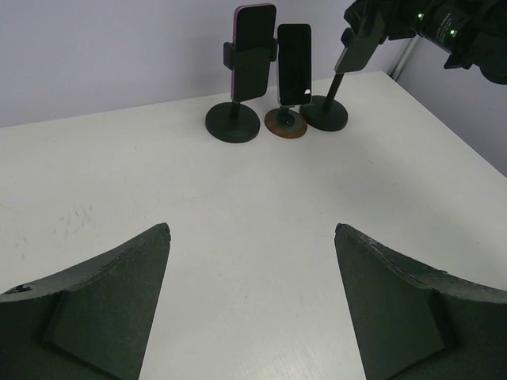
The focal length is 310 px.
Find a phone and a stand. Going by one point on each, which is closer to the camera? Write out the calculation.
Phone: at (295, 36), depth ≈ 56.1 cm
Stand: at (287, 124), depth ≈ 65.4 cm
Depths: 56.1 < 65.4
Closer to the camera: phone
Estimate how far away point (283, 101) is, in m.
0.596
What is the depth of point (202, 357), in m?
0.373
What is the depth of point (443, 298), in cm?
6.4
